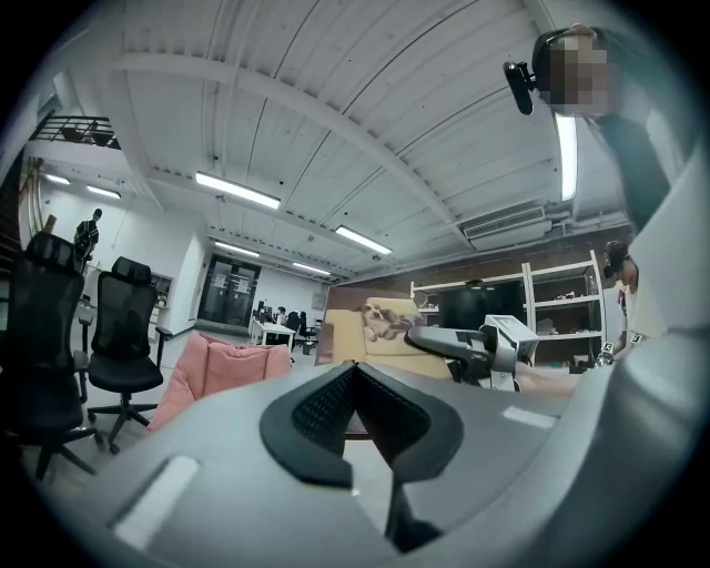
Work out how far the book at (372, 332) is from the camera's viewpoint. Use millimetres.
236
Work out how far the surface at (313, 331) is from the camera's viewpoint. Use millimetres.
5237
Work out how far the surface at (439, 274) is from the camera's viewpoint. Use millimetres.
3728
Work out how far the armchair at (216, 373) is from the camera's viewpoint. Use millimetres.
748
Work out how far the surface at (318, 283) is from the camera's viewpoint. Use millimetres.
6086
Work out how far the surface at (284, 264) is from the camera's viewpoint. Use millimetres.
5117
